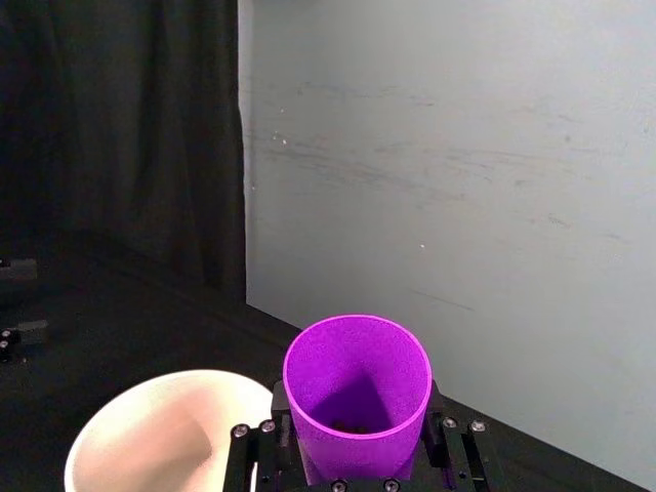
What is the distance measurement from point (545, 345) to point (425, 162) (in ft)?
1.17

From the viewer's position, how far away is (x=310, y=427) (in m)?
0.13

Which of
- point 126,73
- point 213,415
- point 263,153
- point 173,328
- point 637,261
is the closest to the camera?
point 213,415

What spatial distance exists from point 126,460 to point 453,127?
0.60 m

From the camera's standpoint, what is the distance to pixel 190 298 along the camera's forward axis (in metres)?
0.58

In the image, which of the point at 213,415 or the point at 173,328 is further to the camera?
the point at 173,328

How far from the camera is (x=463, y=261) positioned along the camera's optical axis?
686 millimetres

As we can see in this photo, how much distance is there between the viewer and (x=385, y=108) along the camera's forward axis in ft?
2.27

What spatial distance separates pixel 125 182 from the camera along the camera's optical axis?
818mm

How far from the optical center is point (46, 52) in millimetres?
689

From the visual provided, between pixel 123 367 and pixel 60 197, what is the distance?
0.51 metres

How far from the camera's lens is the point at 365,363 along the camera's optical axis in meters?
0.16

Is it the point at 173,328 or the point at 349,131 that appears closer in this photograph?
the point at 173,328

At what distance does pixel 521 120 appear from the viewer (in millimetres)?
582

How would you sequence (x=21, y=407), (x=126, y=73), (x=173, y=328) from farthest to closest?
(x=126, y=73) > (x=173, y=328) > (x=21, y=407)

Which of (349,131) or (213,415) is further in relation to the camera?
(349,131)

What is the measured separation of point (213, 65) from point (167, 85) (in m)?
0.10

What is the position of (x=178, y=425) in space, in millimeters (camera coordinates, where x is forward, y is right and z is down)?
(318, -118, 142)

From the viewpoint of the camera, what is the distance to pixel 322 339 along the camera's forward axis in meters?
0.16

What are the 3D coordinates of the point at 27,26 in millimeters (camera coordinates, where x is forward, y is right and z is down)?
(666, -499, -367)

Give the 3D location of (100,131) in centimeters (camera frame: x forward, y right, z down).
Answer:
(76.4, -43.2, -21.9)

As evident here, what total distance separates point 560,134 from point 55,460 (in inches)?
26.87

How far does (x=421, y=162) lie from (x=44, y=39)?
2.216 feet
